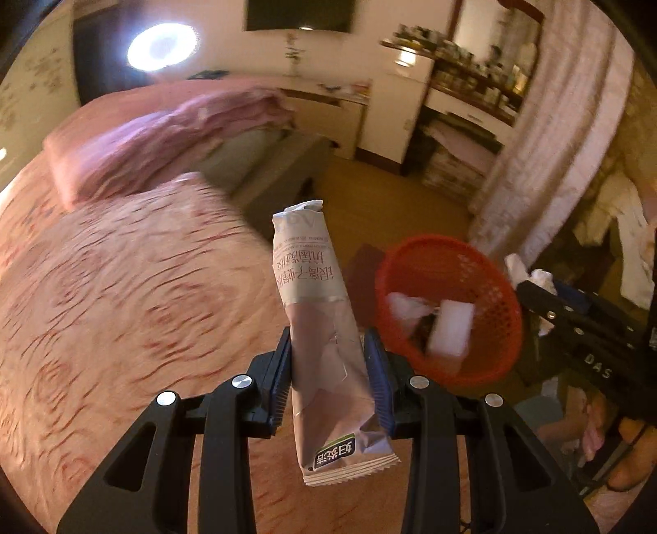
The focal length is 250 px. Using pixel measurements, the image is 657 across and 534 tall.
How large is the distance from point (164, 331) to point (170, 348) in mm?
15

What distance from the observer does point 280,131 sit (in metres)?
0.91

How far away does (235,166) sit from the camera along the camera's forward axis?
28.02 inches

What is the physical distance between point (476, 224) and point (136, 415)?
1235mm

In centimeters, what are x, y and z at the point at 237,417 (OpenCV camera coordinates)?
(-2.6, 4.1, 6.0)

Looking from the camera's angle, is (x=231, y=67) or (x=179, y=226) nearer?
(x=179, y=226)

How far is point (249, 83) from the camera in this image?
67.9 centimetres

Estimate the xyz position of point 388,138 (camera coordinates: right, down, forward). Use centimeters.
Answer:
(34.7, -77.4, 127.7)

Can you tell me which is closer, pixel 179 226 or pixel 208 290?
pixel 208 290

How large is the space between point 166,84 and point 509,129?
1730 millimetres

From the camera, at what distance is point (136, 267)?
185 mm

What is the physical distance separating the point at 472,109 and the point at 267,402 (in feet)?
4.62

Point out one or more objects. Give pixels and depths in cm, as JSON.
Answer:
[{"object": "red basket", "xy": [448, 263], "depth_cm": 34.1}, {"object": "wrapper", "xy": [325, 329], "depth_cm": 11.1}]

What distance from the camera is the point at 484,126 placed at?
3.069ft

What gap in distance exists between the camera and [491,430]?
0.05 meters

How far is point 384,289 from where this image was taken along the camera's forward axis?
0.859 feet

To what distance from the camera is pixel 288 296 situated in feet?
0.39

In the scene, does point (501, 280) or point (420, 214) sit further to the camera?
point (420, 214)
